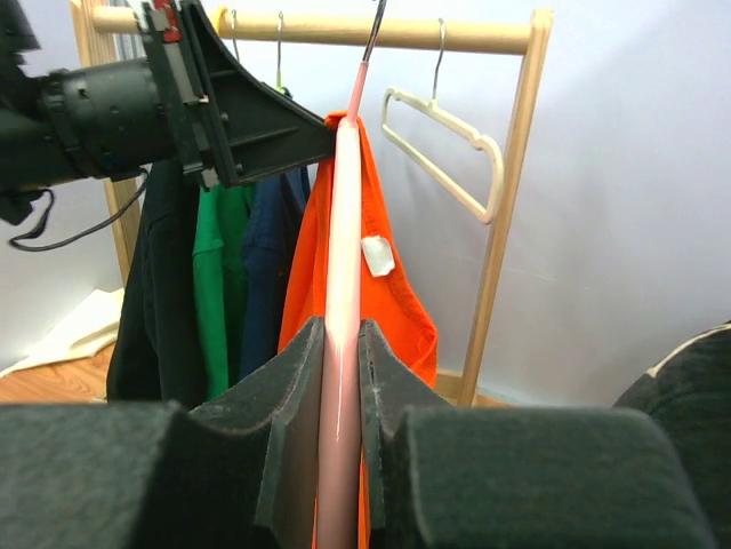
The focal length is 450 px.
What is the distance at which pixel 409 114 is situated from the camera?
0.69 metres

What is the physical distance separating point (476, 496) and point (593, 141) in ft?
2.19

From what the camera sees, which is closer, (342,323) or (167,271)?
(342,323)

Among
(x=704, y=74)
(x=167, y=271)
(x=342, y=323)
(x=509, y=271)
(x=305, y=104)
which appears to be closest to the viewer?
(x=342, y=323)

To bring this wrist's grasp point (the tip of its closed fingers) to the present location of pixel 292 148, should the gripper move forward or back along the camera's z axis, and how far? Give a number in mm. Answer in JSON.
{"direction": "forward", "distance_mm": 134}

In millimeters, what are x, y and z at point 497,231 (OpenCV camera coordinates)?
(155, -46, 509)

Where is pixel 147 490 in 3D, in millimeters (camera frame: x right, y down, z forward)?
(-16, 16, 32)

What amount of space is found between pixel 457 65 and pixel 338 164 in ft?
1.75

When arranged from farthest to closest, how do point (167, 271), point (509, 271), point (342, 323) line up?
point (509, 271)
point (167, 271)
point (342, 323)

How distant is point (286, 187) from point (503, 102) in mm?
378

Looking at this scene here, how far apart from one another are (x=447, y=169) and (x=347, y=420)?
0.64 m

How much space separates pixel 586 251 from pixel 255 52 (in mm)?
637

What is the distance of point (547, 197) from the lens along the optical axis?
64.7 centimetres

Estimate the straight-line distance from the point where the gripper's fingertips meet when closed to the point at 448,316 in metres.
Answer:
0.67

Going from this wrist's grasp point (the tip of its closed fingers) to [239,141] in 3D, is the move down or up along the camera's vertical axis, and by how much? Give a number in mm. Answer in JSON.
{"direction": "up", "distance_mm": 97}

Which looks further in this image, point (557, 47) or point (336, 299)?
point (557, 47)

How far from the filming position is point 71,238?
82.6cm

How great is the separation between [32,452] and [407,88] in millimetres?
719

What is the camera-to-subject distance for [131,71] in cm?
23.3

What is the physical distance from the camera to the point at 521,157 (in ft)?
1.54

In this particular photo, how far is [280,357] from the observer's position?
106 mm

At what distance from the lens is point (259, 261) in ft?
1.24

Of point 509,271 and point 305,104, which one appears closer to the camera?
point 509,271

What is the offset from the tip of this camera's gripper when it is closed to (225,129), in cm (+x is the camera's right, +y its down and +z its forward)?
(-7.3, -10.2, 11.0)

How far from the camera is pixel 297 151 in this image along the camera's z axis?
11.24 inches

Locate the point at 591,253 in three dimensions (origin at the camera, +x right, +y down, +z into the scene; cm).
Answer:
(33.6, -2.7, 64.8)

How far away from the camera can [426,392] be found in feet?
0.28
